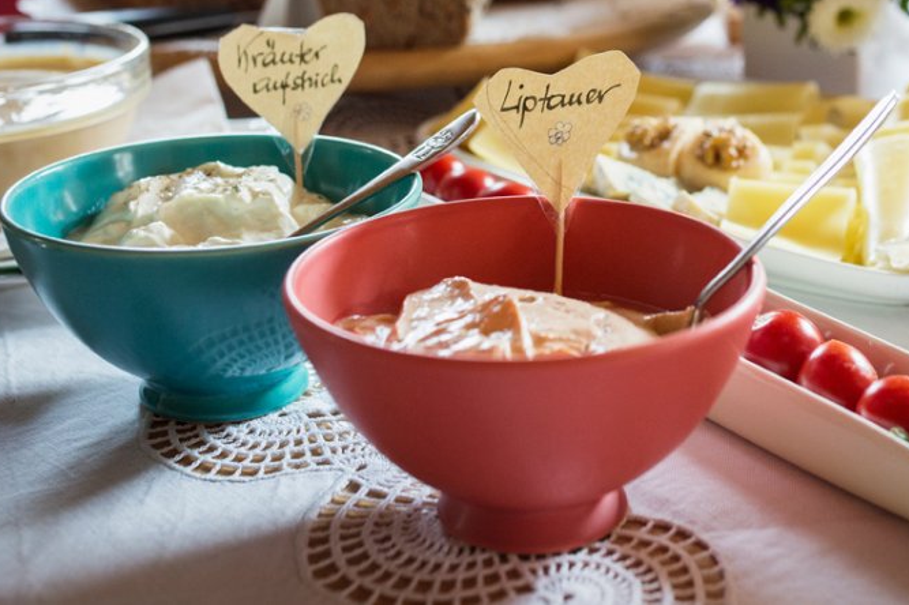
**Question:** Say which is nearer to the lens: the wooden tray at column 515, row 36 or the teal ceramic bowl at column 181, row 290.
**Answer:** teal ceramic bowl

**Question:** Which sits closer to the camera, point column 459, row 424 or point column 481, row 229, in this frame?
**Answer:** point column 459, row 424

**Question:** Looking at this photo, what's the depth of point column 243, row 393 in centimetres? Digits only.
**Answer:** 76.9

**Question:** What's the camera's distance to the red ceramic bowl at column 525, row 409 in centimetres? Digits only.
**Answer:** 63.2

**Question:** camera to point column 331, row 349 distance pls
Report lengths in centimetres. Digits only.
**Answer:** 64.4

